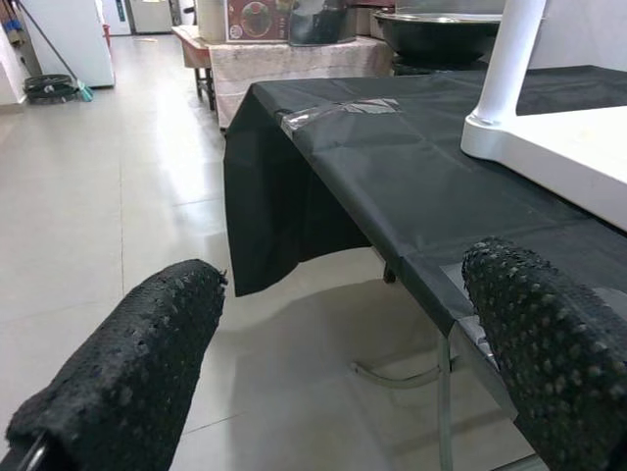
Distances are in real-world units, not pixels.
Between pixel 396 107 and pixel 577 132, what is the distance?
257mm

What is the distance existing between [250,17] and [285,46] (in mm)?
130

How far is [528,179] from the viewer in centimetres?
43.2

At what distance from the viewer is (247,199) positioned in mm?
871

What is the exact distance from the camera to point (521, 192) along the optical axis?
402 mm

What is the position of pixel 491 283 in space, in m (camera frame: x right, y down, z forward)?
(0.038, 0.011, 0.090)

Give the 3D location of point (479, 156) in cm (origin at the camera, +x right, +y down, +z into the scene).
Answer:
(18.6, -9.1, 47.3)

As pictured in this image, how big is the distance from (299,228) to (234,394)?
1.465 ft

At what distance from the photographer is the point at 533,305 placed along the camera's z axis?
7.4cm

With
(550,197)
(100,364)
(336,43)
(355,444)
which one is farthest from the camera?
(336,43)

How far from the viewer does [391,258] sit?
1.064 ft

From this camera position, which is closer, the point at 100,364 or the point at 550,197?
the point at 100,364

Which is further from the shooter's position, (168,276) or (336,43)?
(336,43)

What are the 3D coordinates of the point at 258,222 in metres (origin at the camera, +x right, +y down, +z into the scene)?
(-0.143, -0.025, 0.889)

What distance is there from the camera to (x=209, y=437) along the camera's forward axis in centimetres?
88.7

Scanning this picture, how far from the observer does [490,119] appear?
455mm

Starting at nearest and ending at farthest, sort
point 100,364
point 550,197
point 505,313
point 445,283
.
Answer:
point 100,364 → point 505,313 → point 445,283 → point 550,197

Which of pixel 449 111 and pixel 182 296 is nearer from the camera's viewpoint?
pixel 182 296

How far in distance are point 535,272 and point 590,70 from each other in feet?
3.629

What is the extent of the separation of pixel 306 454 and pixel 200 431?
0.248 meters

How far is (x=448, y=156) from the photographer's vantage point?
47.2 cm

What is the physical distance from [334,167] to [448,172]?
0.124 m

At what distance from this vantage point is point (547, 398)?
2.72 inches
